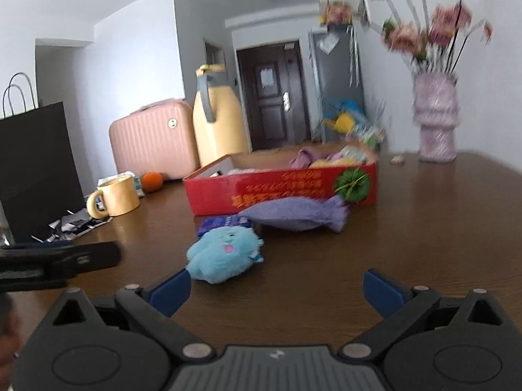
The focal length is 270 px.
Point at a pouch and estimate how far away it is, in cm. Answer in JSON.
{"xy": [296, 215], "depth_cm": 34.2}
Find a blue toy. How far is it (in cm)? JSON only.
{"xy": [223, 252], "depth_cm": 27.9}
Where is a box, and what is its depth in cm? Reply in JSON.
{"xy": [281, 188], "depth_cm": 43.4}
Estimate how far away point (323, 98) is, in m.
3.08
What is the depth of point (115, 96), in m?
2.85
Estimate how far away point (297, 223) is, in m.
0.35
